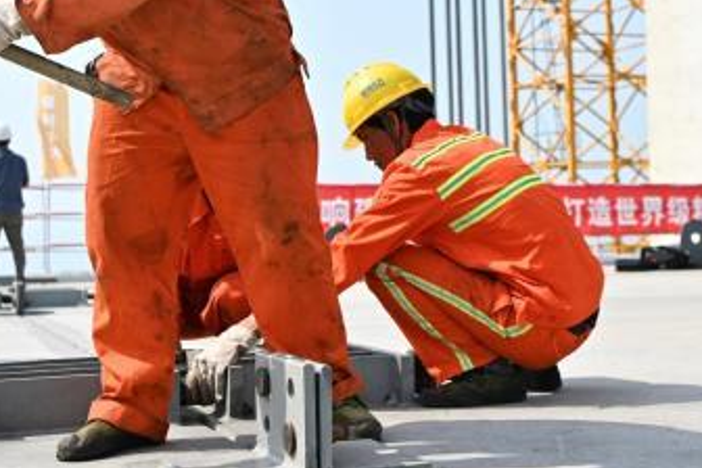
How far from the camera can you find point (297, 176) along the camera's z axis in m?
2.67

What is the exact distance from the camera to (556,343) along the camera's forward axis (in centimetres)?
332

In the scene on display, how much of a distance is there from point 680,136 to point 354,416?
2200 centimetres

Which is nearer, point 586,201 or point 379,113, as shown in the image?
point 379,113

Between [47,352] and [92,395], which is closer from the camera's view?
[92,395]

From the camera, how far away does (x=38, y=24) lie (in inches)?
92.9

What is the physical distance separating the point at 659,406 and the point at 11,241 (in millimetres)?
8292

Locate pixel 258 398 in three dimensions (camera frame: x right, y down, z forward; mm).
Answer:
(-205, 357, 2522)

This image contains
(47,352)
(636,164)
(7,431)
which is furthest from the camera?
(636,164)

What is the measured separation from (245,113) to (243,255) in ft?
1.10

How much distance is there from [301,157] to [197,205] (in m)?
0.50

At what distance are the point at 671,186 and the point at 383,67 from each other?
15516 millimetres

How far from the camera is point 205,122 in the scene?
2.57 metres

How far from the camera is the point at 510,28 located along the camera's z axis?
33742mm

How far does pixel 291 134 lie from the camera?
267 cm

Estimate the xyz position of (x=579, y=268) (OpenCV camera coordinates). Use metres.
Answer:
(0.65, 0.10, 3.32)

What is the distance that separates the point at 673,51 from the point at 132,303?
2234 cm

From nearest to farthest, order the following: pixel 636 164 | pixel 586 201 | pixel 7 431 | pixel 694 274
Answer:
pixel 7 431
pixel 694 274
pixel 586 201
pixel 636 164

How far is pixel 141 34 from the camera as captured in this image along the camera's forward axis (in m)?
2.54

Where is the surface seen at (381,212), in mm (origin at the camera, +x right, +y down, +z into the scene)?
(84, -63, 3225)

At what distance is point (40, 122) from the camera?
45.3 ft

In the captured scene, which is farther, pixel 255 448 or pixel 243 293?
pixel 243 293

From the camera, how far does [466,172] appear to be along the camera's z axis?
10.7 feet
